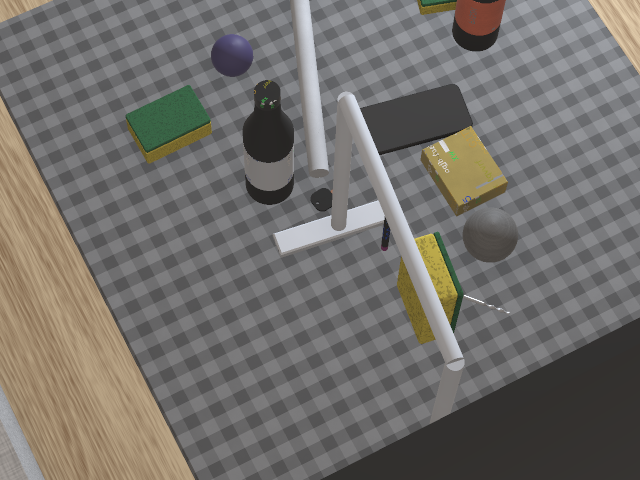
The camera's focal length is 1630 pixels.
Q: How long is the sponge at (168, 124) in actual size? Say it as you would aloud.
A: Ten centimetres
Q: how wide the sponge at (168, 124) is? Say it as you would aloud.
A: Seven centimetres
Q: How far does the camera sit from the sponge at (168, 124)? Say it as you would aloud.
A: Two hundred one centimetres
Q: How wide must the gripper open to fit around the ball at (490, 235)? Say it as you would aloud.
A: Six centimetres
